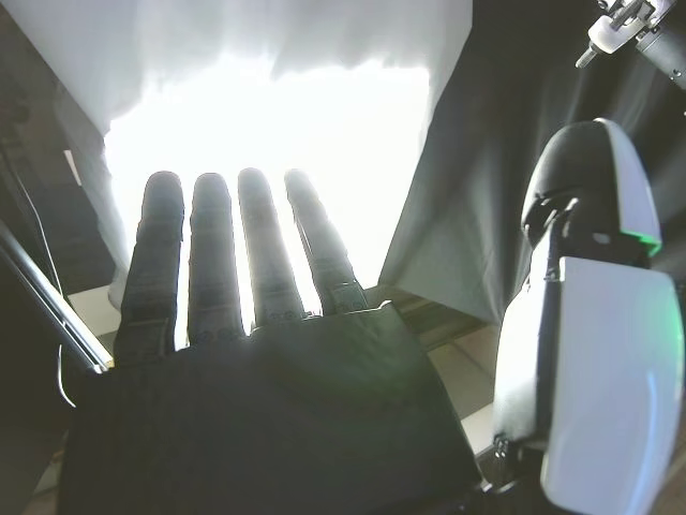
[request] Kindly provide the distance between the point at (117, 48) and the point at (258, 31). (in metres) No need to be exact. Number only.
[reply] 0.15
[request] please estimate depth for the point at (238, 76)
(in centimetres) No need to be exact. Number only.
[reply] 41
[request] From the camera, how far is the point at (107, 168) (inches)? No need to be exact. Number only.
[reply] 17
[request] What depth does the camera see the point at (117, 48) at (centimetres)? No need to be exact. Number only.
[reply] 34
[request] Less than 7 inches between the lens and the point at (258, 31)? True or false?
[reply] false
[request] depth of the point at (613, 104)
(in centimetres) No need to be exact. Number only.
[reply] 64
